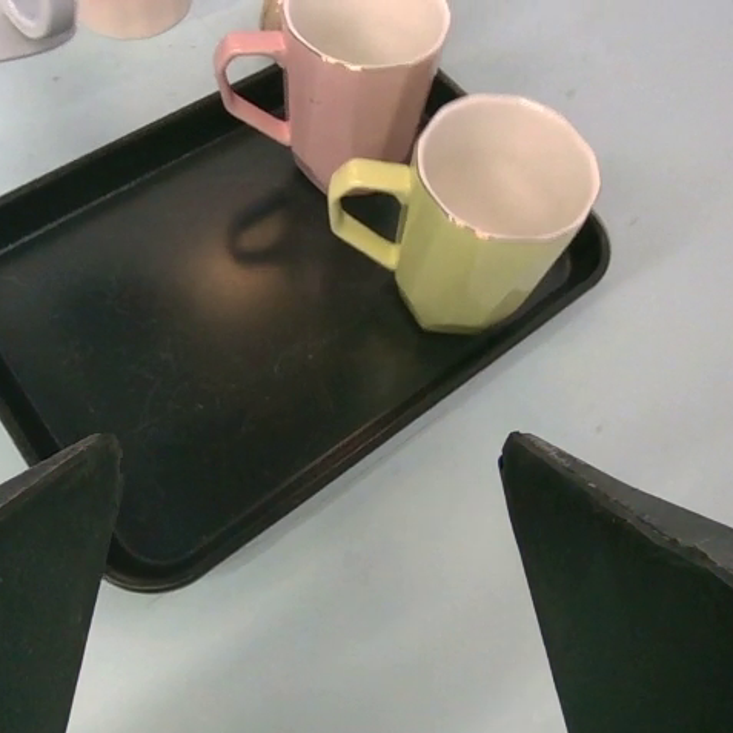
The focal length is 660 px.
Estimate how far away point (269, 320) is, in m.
0.378
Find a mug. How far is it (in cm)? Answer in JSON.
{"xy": [500, 183], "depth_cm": 32.5}
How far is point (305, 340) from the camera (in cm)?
37.4
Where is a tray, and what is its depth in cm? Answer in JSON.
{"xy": [165, 314], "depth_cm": 37.5}
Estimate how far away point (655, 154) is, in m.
0.452
